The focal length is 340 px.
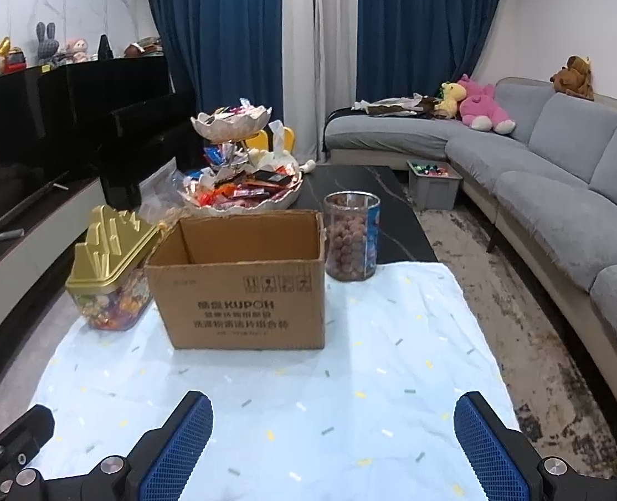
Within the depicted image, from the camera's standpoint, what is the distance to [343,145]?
80.77 inches

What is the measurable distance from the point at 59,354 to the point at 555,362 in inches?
52.33

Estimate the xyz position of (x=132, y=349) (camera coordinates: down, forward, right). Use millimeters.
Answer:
(151, 487, -291)

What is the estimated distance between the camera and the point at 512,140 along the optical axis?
1.94 meters

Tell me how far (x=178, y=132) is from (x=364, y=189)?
70.06 inches

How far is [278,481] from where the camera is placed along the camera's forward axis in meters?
0.30

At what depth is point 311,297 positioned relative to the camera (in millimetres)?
422

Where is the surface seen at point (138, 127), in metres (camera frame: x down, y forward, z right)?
(-0.785, 1.831, -1.045)

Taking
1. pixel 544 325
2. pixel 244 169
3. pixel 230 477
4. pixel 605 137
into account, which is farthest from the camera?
pixel 605 137

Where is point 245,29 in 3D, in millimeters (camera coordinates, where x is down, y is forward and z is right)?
(-1789, 2297, -527)

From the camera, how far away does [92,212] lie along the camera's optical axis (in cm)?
51.9

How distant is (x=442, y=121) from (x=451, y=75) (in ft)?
2.27

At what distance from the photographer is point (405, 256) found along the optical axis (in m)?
0.69

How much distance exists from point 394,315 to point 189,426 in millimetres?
473

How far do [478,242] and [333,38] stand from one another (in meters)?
2.01

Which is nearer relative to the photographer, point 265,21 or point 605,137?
point 605,137

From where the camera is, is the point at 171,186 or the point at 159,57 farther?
the point at 159,57

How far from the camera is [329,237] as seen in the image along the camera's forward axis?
60.5cm

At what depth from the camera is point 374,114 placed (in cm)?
214.7

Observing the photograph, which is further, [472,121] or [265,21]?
[265,21]

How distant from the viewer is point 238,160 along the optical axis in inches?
44.87

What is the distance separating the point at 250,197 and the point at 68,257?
129.3 cm

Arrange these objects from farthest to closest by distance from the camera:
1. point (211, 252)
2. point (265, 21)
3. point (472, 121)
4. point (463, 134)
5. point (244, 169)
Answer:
point (265, 21) > point (472, 121) > point (463, 134) > point (244, 169) > point (211, 252)
